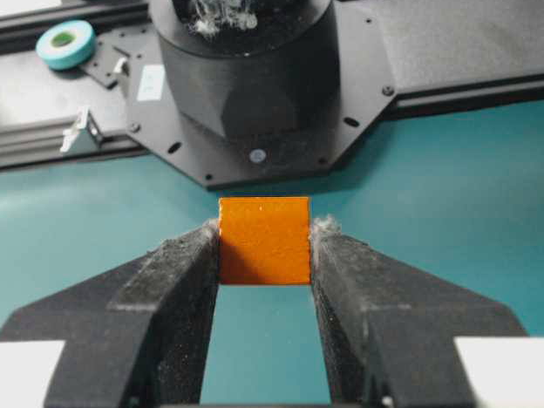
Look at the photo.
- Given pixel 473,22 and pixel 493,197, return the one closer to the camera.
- Pixel 493,197.
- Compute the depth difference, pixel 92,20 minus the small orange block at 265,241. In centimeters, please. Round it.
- 30 cm.
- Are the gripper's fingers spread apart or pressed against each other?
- They are spread apart.
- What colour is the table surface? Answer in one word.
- Teal
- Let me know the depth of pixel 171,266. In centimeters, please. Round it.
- 11 cm.
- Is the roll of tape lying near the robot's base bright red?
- No, it's teal.
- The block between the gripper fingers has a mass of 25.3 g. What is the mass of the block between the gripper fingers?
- 25.3 g
